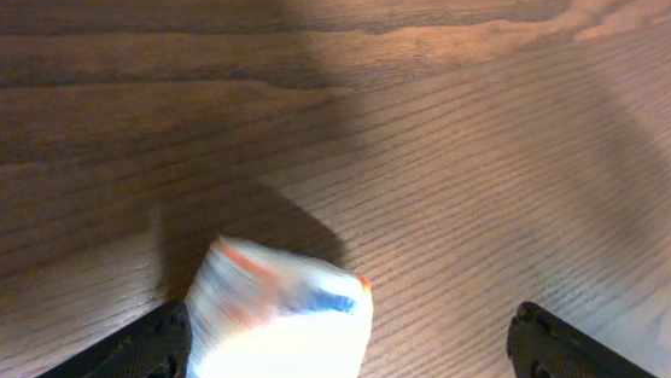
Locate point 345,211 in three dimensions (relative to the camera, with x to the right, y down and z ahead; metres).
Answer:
(0.004, 0.009, 0.148)

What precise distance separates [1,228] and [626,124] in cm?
28.8

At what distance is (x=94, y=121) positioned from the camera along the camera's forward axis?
114mm

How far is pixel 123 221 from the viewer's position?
11.8cm

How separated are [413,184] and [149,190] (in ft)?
0.319

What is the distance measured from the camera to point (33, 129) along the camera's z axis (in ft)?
0.355

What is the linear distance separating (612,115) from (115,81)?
0.244 meters

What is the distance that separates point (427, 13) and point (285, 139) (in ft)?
0.268

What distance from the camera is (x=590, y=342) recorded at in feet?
0.226

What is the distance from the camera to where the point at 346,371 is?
0.378 feet

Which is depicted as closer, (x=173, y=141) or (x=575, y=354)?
(x=575, y=354)

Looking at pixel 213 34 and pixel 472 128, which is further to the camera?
pixel 472 128

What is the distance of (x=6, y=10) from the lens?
0.105 m

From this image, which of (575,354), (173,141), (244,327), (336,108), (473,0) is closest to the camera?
(575,354)

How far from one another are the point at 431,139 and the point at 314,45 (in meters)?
0.061

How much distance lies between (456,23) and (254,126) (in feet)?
0.329

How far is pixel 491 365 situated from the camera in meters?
0.184

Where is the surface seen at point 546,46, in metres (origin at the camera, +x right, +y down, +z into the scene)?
(0.105, -0.071, 0.191)

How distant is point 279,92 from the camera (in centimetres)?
13.6

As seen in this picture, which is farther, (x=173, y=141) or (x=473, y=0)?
(x=473, y=0)

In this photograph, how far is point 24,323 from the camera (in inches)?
4.31

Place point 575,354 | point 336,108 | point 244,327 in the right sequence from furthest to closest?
point 336,108 → point 244,327 → point 575,354

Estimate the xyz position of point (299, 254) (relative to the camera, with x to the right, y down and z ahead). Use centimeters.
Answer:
(-1.3, 2.3, 14.2)
